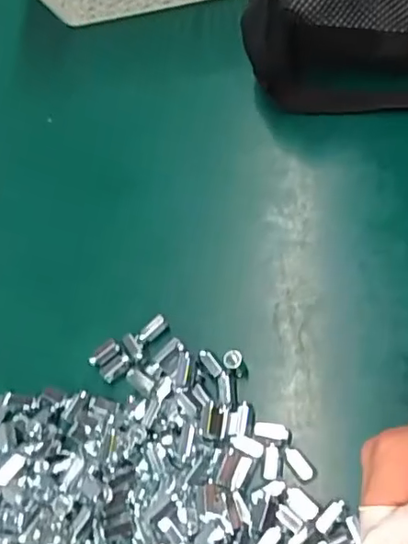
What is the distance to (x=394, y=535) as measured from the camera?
0.236 metres

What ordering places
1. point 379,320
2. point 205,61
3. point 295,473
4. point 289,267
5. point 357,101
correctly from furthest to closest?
point 205,61
point 357,101
point 289,267
point 379,320
point 295,473

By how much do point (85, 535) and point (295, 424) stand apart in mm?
141

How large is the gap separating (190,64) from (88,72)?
0.305 feet

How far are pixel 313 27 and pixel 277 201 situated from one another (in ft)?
0.425

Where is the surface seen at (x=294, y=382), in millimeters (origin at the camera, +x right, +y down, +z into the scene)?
(62, 74, 372)

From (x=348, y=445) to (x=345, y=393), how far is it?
3.3cm

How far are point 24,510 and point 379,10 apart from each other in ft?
1.359

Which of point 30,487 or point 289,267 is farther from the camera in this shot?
point 289,267

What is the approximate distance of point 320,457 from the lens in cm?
34.4

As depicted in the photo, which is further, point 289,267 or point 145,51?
point 145,51

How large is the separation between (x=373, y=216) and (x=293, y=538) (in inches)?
9.00

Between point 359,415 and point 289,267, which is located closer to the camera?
point 359,415

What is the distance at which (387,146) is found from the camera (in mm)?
436

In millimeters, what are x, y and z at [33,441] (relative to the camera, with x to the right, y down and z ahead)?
(-109, 112, 387)

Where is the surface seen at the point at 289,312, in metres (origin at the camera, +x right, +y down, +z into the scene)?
(0.061, 0.029, 0.393)

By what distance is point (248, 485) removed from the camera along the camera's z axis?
34.4cm

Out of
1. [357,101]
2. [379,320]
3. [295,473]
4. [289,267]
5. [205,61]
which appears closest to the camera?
[295,473]

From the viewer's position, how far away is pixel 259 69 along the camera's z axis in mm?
451

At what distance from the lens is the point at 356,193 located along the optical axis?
427 millimetres

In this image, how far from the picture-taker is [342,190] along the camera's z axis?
1.414 ft

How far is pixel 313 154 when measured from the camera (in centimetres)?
45.1

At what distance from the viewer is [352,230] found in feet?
1.345
